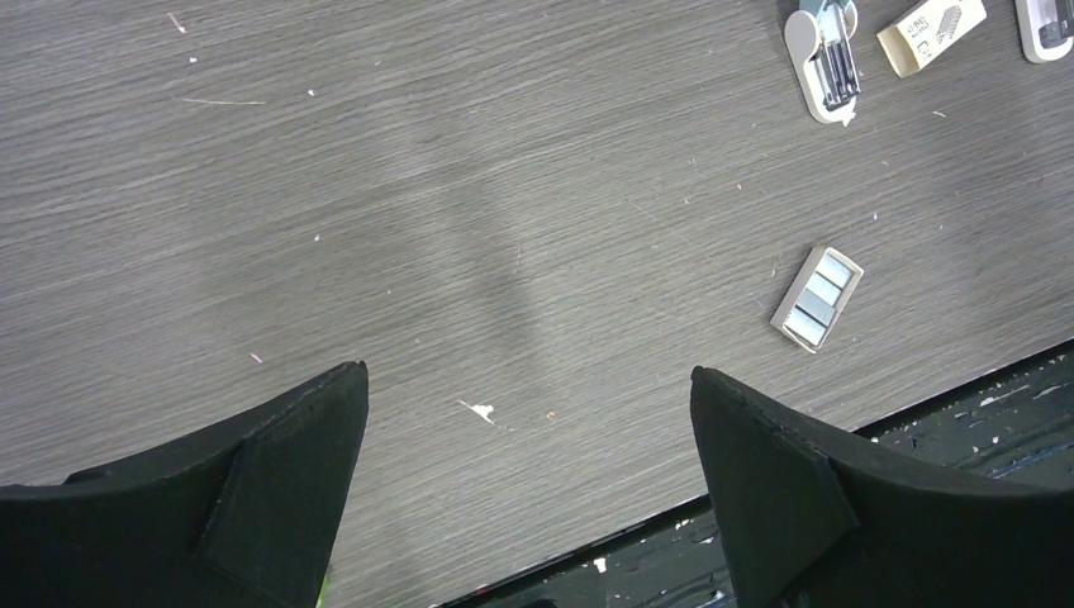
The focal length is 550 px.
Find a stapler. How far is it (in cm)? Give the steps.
Position in the image: (822, 51)
Edge pixels: (793, 63), (852, 61)
Span in pixels = √((852 − 793)² + (63 − 61)²) = 59 px
Physical span ≈ 3.1 cm
Distance = focal length × physical span ÷ span in pixels = 550 × 3.1 ÷ 59 = 28.9 cm
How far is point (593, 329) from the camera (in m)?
0.312
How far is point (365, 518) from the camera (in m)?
0.299
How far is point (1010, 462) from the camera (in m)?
0.372
